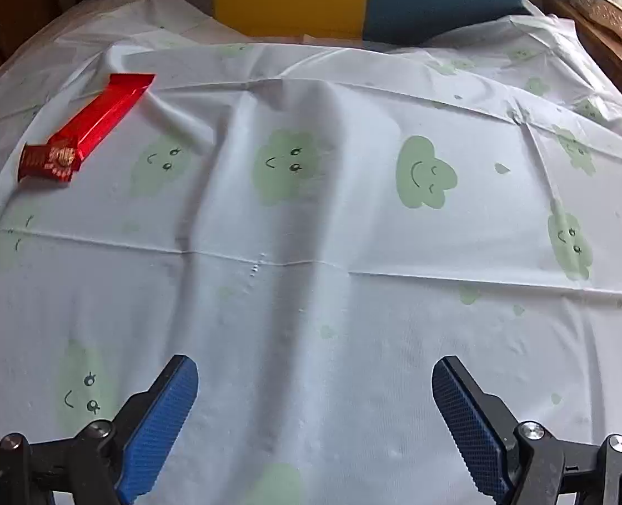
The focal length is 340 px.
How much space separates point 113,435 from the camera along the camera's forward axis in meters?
0.065

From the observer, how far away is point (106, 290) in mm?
175

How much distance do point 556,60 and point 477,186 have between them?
19.09 inches

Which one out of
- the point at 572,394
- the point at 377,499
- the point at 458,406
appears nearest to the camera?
the point at 458,406

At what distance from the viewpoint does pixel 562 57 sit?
41.6cm

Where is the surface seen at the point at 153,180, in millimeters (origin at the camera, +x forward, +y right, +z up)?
(216, -109, 51)

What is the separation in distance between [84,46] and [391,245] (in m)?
0.528

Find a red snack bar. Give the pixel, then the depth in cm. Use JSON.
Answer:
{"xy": [86, 130], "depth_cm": 22.3}

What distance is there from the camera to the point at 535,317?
0.171 m

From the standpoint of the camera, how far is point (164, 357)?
0.519 ft

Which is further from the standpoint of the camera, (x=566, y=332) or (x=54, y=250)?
(x=54, y=250)

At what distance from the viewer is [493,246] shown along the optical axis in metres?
0.195

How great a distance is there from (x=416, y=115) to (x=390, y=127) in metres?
0.031

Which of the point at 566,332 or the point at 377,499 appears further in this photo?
the point at 566,332

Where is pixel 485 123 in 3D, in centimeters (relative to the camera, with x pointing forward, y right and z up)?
(25.4, 15.0, 11.3)

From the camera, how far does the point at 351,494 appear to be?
127mm

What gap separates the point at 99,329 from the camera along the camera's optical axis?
16.3 centimetres

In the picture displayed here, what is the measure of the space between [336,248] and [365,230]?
2.2 centimetres
